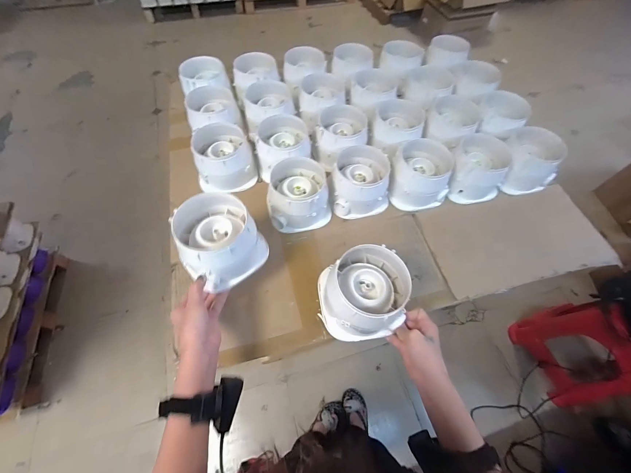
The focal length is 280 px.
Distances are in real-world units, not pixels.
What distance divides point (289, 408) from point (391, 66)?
1371 mm

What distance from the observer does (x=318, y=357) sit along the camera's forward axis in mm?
1327

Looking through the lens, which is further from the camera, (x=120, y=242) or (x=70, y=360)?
(x=120, y=242)

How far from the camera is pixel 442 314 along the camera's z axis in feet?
4.79

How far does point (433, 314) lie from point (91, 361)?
1714 millimetres

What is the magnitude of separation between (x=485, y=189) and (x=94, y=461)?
183.7 centimetres

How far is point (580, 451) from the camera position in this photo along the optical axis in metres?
1.15

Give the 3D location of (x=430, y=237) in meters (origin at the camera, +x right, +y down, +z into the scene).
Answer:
(0.410, 0.003, 0.996)

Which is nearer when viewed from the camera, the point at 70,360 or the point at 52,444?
the point at 52,444

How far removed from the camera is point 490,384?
1363 millimetres

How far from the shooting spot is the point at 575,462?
1112 mm

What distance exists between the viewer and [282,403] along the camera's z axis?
48.57 inches

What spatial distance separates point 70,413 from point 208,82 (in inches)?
60.38

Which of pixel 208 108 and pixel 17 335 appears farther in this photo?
pixel 17 335

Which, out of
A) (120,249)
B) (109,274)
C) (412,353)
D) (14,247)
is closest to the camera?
(412,353)

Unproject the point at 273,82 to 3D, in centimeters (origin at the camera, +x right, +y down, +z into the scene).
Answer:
(-11.2, -41.5, 74.8)

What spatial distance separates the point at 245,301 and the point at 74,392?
1.36 meters

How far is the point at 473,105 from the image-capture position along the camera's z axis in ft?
2.43

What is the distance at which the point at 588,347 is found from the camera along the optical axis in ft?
4.59

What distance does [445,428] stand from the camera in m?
0.37

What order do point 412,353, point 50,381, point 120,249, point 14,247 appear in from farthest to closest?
1. point 120,249
2. point 50,381
3. point 14,247
4. point 412,353

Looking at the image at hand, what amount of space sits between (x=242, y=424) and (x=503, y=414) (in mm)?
1116

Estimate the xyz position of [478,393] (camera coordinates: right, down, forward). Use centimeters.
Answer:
(72.6, 69.8, 124.2)
